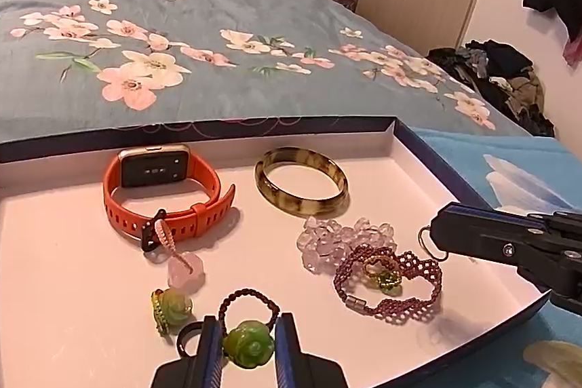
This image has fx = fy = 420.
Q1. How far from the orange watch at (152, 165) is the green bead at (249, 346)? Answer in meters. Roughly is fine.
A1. Best guess: 0.15 m.

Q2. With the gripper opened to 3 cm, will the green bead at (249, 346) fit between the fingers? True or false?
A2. true

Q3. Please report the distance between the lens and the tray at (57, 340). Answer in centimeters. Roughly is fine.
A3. Around 16 cm.

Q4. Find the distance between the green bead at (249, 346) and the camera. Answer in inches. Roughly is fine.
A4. Its depth is about 5 in.

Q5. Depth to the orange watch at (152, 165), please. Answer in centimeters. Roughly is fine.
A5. About 24 cm from the camera.

